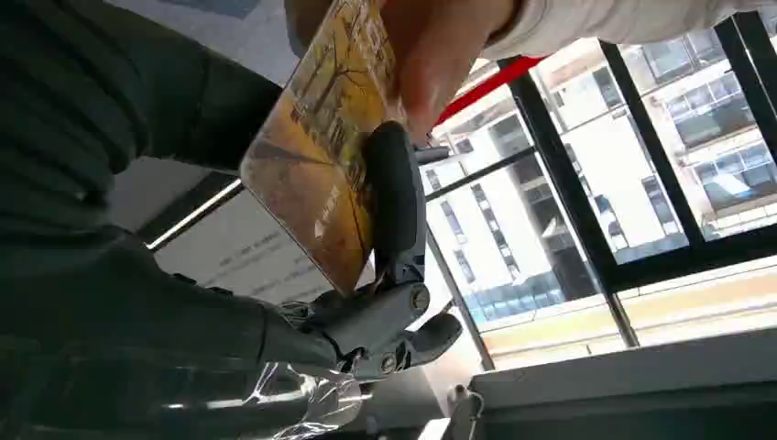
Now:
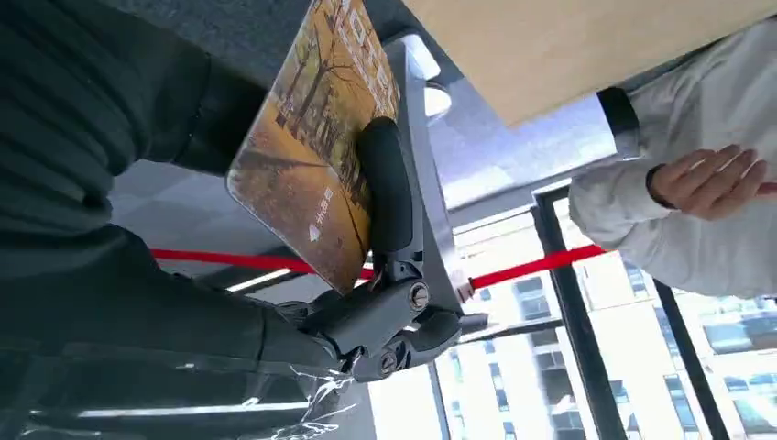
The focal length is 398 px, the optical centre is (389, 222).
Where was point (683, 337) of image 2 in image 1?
[653, 140]
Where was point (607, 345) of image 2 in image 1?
[587, 165]
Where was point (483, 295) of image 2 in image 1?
[463, 147]
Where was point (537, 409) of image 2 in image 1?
[530, 239]
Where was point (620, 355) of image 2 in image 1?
[600, 171]
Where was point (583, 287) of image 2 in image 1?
[558, 114]
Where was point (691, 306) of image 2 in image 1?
[664, 107]
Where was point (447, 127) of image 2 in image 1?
out of view
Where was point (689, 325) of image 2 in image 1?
[659, 128]
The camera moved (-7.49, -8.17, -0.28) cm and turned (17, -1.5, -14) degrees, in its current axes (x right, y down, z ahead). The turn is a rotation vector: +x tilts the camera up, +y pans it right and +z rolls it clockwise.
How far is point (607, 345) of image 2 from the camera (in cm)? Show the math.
Match in image 1: (587, 165)
Lens distortion: small
Without the rotation = (587, 165) rotated by (-17, 1.5, 14) degrees = (598, 336)
Parallax in x = 598 - 607 = -9 px, too small to triangulate
Depth by eye ~ 296.9 cm
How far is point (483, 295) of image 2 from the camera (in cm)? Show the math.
Match in image 1: (463, 147)
Lens distortion: small
Without the rotation = (463, 147) rotated by (-17, 1.5, 14) degrees = (475, 286)
Parallax in y = 286 - 295 = -9 px, too small to triangulate
Depth by eye ~ 374.8 cm
